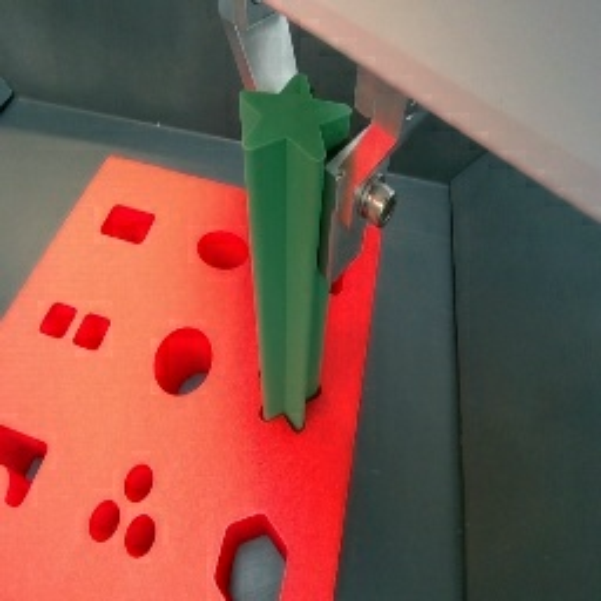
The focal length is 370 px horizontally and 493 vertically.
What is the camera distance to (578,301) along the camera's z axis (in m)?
0.23

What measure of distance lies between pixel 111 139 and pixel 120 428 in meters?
0.28

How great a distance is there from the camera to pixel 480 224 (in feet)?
1.02

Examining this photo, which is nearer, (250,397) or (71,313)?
(250,397)

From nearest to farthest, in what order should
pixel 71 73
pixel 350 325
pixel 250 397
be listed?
1. pixel 250 397
2. pixel 350 325
3. pixel 71 73

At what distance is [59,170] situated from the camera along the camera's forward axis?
0.37 metres

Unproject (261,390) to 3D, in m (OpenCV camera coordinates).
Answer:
(-0.017, 0.036, 0.195)

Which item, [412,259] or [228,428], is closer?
[228,428]

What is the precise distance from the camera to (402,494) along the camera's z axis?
240mm

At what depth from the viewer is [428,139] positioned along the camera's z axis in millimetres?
348

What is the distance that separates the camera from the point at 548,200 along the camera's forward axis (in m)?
0.27

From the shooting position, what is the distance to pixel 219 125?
38.3 centimetres

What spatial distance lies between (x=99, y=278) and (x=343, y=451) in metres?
0.18

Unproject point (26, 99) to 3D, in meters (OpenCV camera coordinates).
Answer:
(-0.304, -0.172, 0.414)

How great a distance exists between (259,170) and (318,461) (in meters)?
0.13

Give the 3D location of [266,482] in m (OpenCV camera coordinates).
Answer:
(-0.014, 0.072, 0.193)

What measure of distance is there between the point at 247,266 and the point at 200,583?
14.5cm

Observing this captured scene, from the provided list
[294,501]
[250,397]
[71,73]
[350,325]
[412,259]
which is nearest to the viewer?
[294,501]

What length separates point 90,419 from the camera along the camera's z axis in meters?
0.21

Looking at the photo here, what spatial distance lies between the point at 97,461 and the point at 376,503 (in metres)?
0.17

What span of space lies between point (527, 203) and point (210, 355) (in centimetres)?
25.5

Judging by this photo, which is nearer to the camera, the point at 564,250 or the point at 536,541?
the point at 536,541

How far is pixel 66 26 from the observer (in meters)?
0.36
